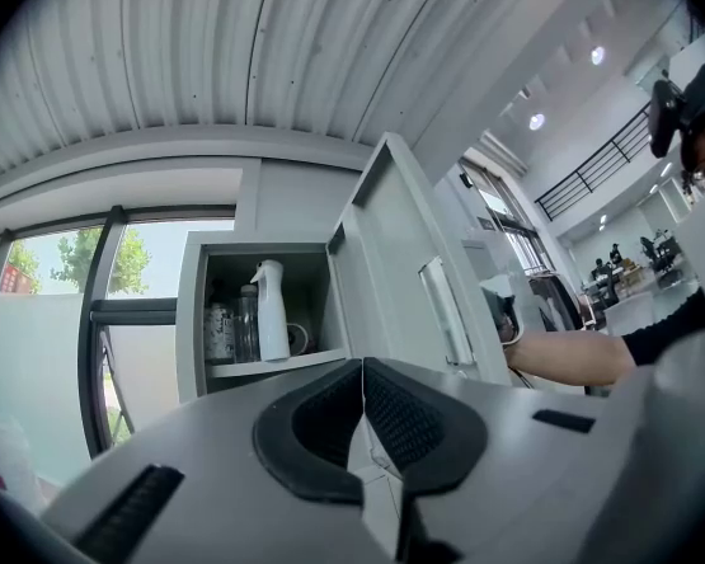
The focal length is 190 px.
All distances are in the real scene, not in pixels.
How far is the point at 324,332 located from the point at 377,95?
135.7 cm

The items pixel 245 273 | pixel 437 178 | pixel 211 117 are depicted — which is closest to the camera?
pixel 245 273

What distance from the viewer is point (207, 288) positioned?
1.141 feet

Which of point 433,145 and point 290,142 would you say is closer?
point 290,142

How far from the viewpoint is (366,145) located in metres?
1.23

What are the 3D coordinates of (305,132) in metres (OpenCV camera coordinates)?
(-0.323, -0.977, 1.042)

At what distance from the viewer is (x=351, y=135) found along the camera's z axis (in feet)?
3.74

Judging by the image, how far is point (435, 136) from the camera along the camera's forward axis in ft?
3.60

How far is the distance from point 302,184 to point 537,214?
5.93 meters

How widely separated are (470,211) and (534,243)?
320.2 cm

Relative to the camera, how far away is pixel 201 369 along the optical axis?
0.25m

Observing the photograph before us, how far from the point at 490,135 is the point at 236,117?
16.769 ft

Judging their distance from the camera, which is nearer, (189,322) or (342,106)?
(189,322)

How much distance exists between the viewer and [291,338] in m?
0.41

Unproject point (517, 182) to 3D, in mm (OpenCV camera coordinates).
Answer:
(4918, -2938, 4126)

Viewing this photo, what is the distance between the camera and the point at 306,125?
1.01 meters

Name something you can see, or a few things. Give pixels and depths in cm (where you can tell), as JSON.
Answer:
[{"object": "white spray bottle", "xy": [272, 311], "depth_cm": 35.2}, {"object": "door", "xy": [396, 267]}]

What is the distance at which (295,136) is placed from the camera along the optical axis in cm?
99.2
